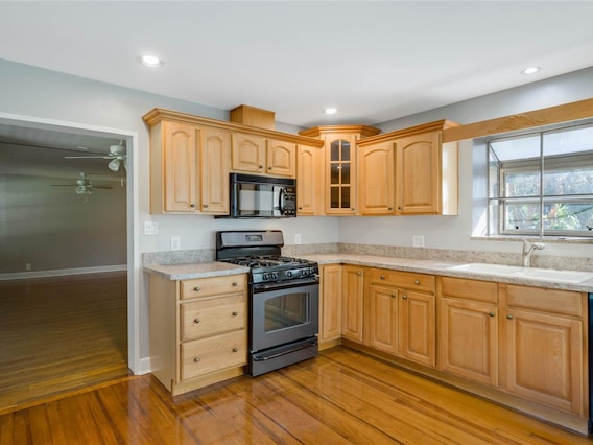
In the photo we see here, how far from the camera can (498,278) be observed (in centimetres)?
251

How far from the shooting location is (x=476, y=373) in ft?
8.66

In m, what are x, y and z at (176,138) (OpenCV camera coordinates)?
(-1.01, -0.71, 2.87)

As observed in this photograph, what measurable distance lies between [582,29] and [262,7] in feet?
6.33

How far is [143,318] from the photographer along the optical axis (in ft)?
9.91

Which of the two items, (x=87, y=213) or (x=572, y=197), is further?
(x=87, y=213)

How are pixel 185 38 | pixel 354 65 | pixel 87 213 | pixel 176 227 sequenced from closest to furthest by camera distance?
1. pixel 185 38
2. pixel 354 65
3. pixel 176 227
4. pixel 87 213

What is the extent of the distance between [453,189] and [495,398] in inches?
69.6

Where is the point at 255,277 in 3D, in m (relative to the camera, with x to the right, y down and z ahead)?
(-0.35, 0.47, 2.91)

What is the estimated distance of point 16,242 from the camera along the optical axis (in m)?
7.69

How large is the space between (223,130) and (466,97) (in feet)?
7.48

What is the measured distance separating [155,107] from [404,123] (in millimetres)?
2595

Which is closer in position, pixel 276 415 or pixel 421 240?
pixel 276 415

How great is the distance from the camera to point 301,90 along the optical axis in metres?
3.03

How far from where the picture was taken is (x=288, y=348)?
3.14 meters

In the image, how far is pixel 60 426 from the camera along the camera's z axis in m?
2.18

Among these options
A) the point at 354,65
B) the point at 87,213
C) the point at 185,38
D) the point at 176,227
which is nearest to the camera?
the point at 185,38

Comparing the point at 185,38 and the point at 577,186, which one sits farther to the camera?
the point at 577,186

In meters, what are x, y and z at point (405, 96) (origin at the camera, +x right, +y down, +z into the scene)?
(1.01, -1.17, 3.24)

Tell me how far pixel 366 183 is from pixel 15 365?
3.86 meters

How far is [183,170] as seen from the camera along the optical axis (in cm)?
291

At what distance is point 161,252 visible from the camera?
3.09 meters

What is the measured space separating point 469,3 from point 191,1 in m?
1.47
